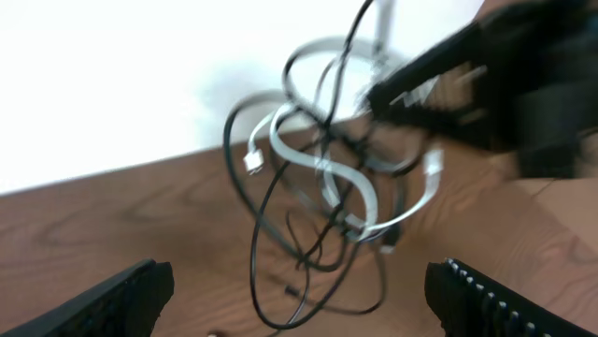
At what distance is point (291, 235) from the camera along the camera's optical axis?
54.2cm

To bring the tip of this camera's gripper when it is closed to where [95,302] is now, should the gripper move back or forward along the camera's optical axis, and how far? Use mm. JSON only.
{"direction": "back", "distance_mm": 28}

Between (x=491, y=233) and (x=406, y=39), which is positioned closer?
(x=491, y=233)

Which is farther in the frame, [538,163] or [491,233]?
[491,233]

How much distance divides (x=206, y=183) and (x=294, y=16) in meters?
0.34

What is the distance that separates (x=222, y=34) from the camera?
46.8cm

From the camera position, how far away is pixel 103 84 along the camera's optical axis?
42.8 cm

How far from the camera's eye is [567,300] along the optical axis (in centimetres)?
59.3

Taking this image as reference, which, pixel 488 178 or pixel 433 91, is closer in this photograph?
pixel 433 91

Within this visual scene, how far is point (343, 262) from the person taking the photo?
0.53 meters

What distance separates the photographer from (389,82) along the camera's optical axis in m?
0.18

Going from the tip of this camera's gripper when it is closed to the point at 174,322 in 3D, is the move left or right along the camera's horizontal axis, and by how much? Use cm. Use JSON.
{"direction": "left", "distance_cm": 17.1}

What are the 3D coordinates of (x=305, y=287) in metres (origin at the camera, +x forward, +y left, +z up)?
(0.484, -0.006, -0.190)

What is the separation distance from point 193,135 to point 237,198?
0.15 metres

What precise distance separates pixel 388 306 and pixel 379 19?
1.788 feet

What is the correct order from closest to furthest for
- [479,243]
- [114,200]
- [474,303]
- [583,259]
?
[474,303]
[114,200]
[479,243]
[583,259]

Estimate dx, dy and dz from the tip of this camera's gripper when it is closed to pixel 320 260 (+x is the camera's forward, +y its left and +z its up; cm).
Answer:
(42.8, -3.5, -12.4)

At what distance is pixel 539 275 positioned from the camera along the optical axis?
0.62 meters

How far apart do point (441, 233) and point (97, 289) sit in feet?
2.18

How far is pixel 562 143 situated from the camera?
125 mm

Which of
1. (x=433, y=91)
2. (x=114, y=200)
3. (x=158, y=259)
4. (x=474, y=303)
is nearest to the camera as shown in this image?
(x=474, y=303)

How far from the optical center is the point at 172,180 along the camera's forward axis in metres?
0.56

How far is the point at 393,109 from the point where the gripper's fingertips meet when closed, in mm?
130

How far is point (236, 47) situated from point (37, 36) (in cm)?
25.3

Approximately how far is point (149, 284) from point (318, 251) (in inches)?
18.32

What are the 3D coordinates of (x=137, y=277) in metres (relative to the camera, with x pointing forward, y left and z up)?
(0.083, 0.045, -0.030)

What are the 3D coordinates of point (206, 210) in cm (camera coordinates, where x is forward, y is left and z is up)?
(53.5, 16.6, -7.3)
